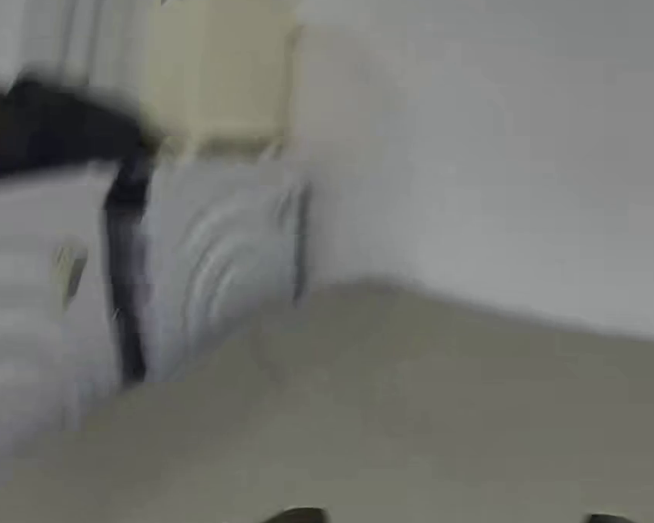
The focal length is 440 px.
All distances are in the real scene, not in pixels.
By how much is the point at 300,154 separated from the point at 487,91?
61.5 centimetres

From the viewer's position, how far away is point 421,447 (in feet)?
1.90

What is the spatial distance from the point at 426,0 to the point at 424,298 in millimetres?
901

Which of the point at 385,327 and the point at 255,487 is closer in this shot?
the point at 255,487

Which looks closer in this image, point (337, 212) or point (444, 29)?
point (444, 29)

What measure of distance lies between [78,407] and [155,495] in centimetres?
33.2

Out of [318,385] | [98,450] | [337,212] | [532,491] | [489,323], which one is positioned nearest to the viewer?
[532,491]

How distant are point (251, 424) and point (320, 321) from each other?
49.7cm

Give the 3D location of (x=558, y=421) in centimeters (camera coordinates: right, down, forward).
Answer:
(37.5, 26.3, 61.0)

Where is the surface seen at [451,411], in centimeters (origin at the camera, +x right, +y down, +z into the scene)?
(20.1, 24.9, 67.4)

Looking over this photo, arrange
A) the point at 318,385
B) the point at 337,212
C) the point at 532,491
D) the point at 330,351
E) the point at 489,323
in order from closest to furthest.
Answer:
the point at 532,491
the point at 318,385
the point at 330,351
the point at 489,323
the point at 337,212

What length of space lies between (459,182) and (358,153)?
32.8 cm

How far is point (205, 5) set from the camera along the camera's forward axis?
3.400 feet

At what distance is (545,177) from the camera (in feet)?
3.47

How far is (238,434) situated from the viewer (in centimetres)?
63.9

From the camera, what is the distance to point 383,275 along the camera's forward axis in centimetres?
134.3

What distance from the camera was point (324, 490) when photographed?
0.51 meters

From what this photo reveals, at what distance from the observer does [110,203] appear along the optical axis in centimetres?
81.6

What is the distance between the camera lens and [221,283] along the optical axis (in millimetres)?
1089

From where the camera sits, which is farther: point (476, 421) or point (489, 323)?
point (489, 323)

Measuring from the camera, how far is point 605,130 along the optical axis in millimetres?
956

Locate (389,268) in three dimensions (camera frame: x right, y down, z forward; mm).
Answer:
(190, 19, 1329)

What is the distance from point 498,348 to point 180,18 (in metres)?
1.18
